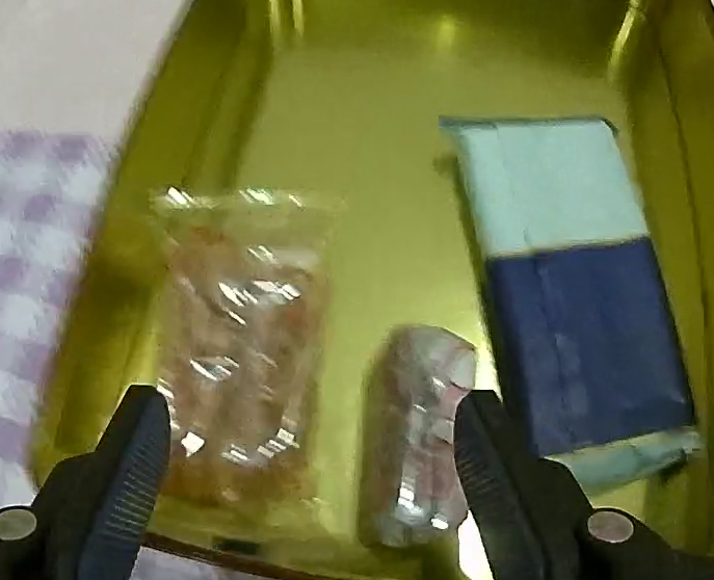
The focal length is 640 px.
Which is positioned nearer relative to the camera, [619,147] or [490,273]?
[490,273]

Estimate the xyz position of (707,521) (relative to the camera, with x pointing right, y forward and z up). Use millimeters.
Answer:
(100, 155, -68)

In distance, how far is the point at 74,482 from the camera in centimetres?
8.3

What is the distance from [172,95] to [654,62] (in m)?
0.187

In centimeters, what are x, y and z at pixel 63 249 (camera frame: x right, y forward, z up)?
(-9.7, 19.7, 1.2)

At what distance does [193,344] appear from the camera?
160 millimetres

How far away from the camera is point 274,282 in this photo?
0.170 m

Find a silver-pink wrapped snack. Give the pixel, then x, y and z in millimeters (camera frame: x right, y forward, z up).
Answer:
[414,442], at (13, 142, -34)

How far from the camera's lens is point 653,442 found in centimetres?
15.3

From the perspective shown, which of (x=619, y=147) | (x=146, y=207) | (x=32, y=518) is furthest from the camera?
(x=619, y=147)

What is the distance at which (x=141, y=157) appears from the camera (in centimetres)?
16.3

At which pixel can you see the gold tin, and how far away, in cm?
(408, 27), 23.6 cm

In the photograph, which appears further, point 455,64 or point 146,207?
point 455,64

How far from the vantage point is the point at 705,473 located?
0.160 meters

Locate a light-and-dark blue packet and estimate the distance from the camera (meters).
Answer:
(578,289), 0.173 meters

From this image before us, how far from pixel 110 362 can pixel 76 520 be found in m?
0.084

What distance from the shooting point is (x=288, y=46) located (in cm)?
23.3

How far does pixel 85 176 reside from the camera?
21.0 cm

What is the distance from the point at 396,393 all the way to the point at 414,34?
0.151 meters
